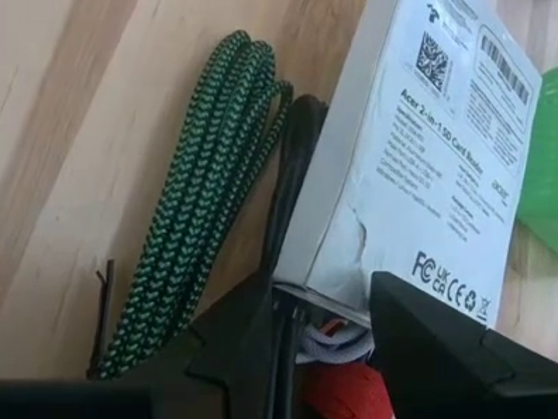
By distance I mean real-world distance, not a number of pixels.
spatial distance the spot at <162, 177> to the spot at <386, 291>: 6.3 centimetres
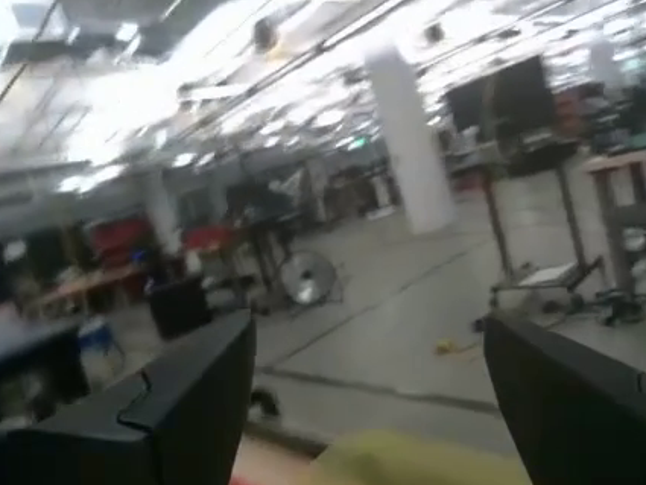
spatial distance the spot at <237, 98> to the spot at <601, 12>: 293.6 centimetres
